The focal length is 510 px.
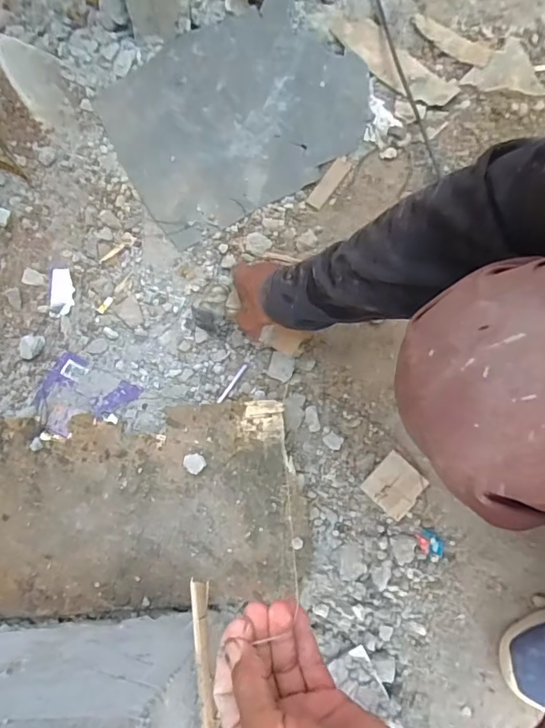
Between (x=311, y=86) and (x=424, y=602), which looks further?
(x=311, y=86)

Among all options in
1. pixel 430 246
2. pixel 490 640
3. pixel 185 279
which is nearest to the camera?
pixel 430 246

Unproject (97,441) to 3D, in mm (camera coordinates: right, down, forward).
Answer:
(-223, 99, 633)

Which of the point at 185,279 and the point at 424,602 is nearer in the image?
the point at 424,602

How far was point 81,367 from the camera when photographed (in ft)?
2.34

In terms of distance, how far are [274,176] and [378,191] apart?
160 mm

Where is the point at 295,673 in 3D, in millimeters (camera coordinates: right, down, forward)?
(16, 215, 340)

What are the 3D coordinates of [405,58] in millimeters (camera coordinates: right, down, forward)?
(212, -485, 866)

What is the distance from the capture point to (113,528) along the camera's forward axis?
23.73 inches

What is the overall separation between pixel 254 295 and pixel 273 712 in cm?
46.2

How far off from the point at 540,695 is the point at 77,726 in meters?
0.50

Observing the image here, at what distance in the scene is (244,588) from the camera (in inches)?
23.15

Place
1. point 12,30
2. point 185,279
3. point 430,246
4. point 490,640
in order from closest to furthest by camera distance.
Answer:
1. point 430,246
2. point 490,640
3. point 185,279
4. point 12,30

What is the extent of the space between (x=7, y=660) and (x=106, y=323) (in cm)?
45.2

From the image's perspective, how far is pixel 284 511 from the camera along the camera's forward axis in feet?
2.02

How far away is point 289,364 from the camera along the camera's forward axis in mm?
711

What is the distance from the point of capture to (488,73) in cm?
84.5

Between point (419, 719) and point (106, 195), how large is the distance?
831 mm

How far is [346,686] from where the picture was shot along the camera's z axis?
1.815ft

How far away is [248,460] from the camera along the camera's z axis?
631 millimetres

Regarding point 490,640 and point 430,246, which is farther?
point 490,640

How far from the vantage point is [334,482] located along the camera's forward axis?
2.137 ft

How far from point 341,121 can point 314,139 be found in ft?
0.17
